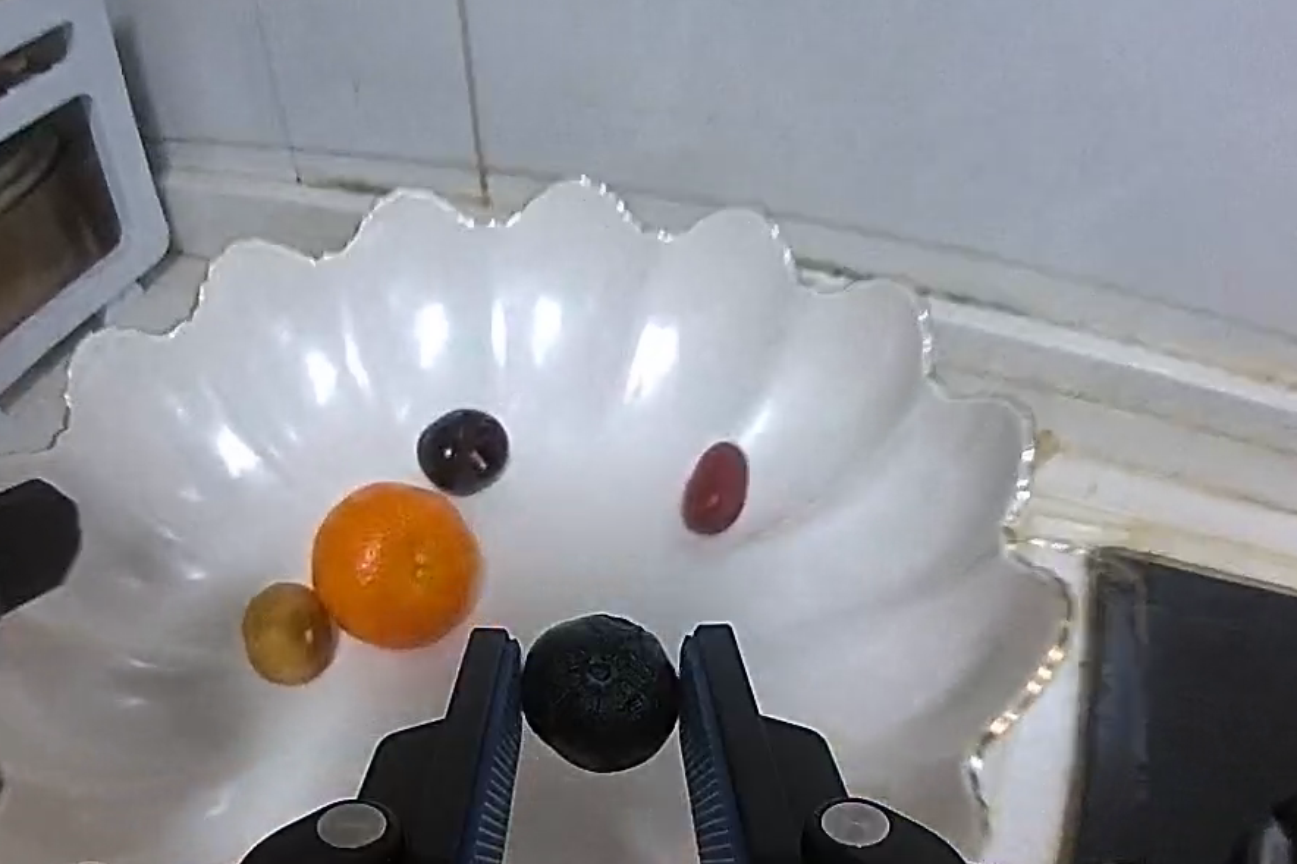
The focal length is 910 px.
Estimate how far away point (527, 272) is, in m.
0.318
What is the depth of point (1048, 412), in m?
0.298
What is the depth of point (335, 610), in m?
0.228
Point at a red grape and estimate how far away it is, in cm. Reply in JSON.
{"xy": [715, 492], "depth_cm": 27.2}
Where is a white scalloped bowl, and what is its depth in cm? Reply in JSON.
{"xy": [847, 352], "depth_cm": 27.2}
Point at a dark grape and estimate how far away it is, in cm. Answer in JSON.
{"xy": [462, 448], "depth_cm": 28.2}
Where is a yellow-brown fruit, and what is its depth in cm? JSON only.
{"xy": [286, 632], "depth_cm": 22.5}
